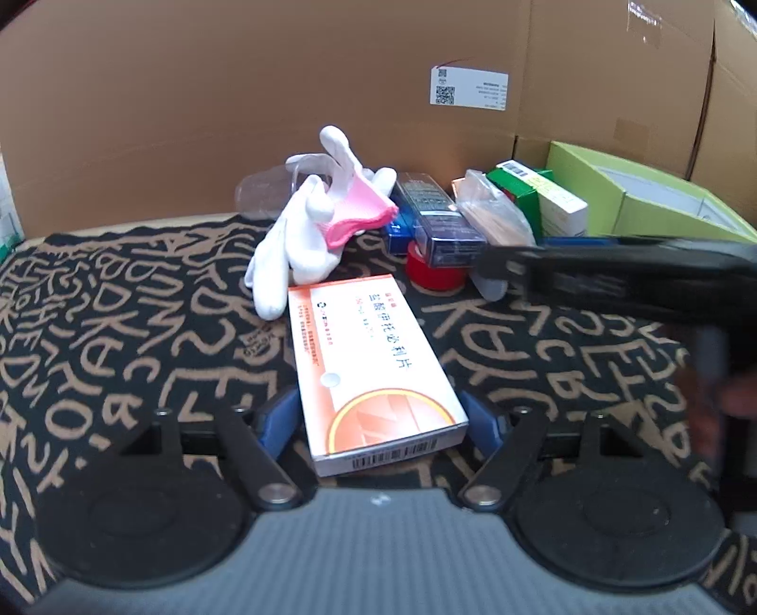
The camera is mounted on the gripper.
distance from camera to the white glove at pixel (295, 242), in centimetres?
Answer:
Its depth is about 20.9 cm.
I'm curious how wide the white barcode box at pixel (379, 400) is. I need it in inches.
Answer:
Approximately 2.4 in.
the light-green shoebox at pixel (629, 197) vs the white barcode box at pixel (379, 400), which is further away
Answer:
The light-green shoebox is the farther one.
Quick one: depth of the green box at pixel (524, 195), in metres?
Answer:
The depth is 0.266 m.
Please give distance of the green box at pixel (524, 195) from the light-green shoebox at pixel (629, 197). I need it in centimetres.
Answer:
Straight line: 9.0 cm.
